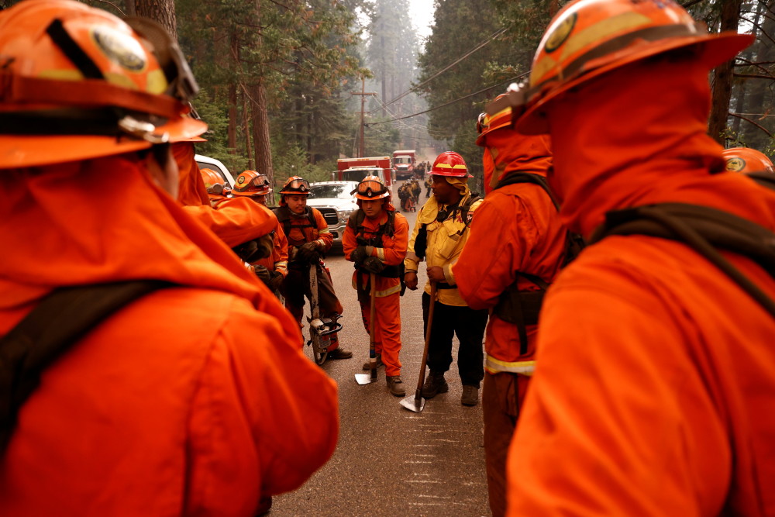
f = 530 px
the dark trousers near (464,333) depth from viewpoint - 4.00 m
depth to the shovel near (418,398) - 4.01 m
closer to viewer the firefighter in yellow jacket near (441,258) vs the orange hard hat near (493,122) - the orange hard hat
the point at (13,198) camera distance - 1.40 m
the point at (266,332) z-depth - 1.49 m
